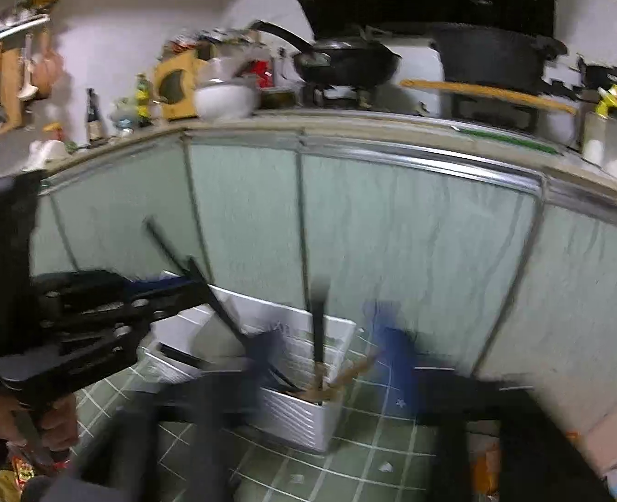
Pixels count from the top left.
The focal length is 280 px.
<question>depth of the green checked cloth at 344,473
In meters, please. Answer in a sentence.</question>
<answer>Relative to the camera, the green checked cloth at 344,473 sits at a depth of 0.267 m.</answer>
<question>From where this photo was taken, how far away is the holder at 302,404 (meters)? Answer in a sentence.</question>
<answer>From where the picture was taken, the holder at 302,404 is about 0.208 m away.</answer>
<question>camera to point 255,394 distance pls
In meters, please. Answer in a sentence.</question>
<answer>The camera sees point 255,394 at a depth of 0.072 m.</answer>
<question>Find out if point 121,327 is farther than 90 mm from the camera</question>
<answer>Yes.</answer>
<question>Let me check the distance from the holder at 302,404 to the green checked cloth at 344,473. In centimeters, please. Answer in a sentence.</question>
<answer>The segment joining the holder at 302,404 and the green checked cloth at 344,473 has a length of 16.6 cm.</answer>
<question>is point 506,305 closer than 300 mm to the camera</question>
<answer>No.</answer>
